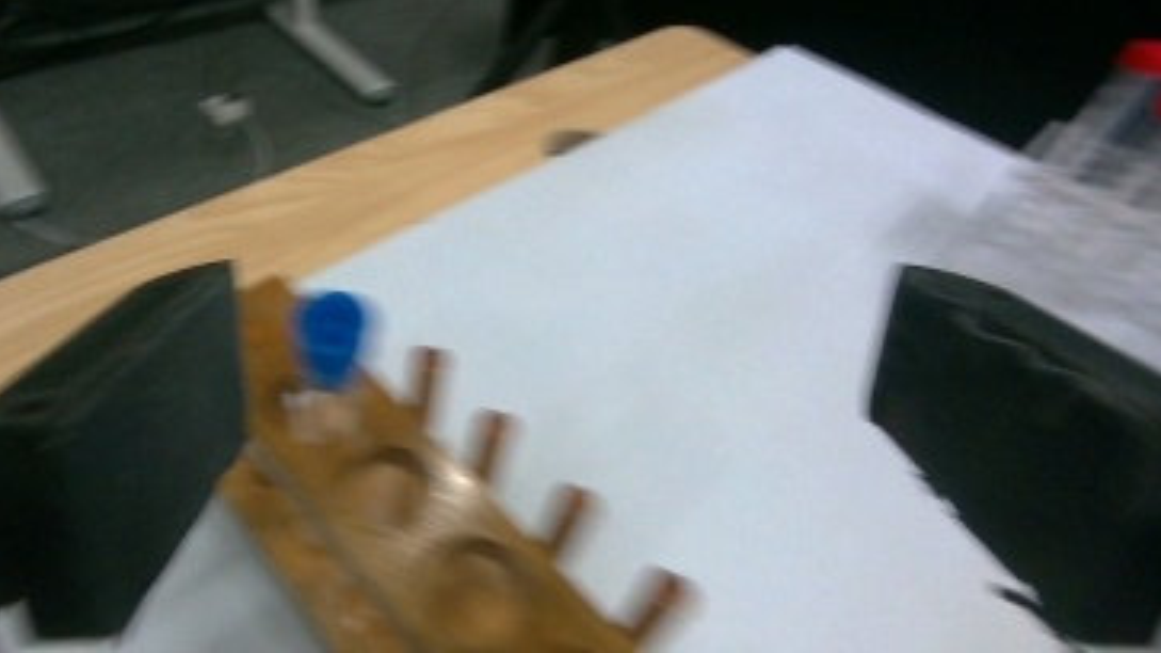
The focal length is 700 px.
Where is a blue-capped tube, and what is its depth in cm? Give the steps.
Pixel: (331, 340)
Endpoints: (298, 364), (358, 368)
Apparent size = √((358 - 298)² + (368 - 364)²) = 60 px
Actual size ≈ 1.3 cm
Depth = focal length × actual size / apparent size = 700 × 1.3 / 60 = 15.2 cm
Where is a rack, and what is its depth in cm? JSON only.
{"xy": [452, 555], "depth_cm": 15.0}
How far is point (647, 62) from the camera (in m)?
0.57
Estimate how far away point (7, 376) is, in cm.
28.4
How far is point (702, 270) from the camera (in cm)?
36.3
